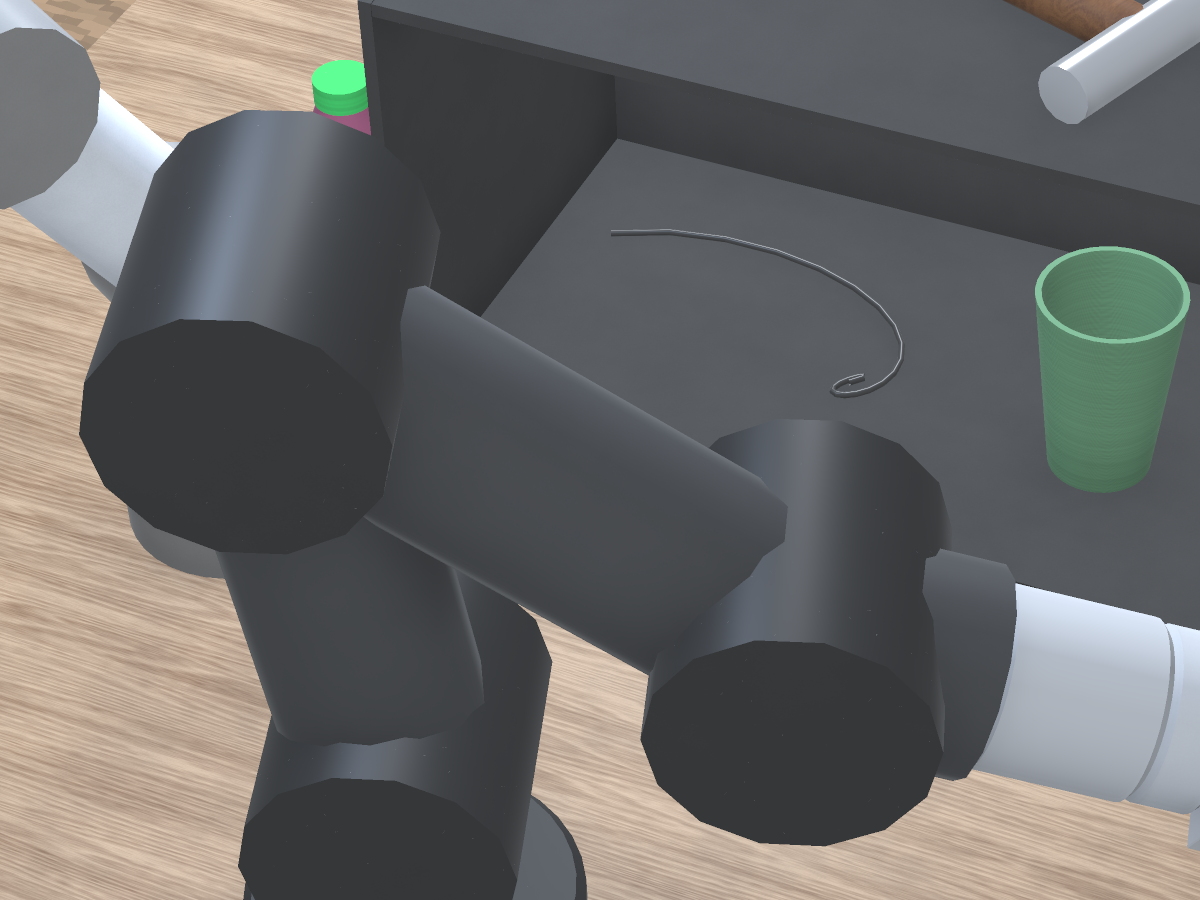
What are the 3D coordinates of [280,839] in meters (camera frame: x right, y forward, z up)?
(-0.122, 1.275, -0.149)

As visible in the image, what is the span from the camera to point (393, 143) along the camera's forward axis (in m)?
1.546

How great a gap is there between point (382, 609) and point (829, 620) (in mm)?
168

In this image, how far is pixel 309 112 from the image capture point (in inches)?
46.76

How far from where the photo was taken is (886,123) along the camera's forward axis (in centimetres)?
140.5

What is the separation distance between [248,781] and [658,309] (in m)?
0.363

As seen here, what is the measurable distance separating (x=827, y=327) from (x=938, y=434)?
0.318 ft

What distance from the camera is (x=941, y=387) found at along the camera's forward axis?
1641 millimetres

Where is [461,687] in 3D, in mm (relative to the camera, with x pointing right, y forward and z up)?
(-53, 1273, -91)

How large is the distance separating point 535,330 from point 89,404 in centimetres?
57.1

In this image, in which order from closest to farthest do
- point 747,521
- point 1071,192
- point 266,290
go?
1. point 266,290
2. point 747,521
3. point 1071,192

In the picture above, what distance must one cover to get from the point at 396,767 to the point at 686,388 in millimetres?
441

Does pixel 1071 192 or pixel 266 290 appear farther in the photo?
pixel 1071 192

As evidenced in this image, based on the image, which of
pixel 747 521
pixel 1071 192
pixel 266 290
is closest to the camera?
pixel 266 290

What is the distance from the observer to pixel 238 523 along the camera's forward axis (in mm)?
1164

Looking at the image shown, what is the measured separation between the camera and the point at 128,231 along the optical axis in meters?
1.426

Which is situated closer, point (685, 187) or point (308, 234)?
point (308, 234)

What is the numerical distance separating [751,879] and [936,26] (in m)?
0.379

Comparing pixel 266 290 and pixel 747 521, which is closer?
pixel 266 290

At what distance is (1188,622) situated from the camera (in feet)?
4.964

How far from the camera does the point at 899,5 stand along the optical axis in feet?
4.821

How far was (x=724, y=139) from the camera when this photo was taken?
1.771 metres

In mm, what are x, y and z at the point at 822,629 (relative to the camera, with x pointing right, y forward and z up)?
(78, 1166, -63)
